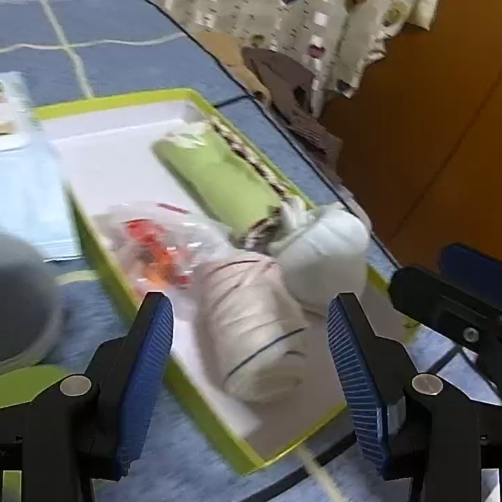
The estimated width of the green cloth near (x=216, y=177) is 0.045 m.
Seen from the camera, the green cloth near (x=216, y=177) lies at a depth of 0.304 m.
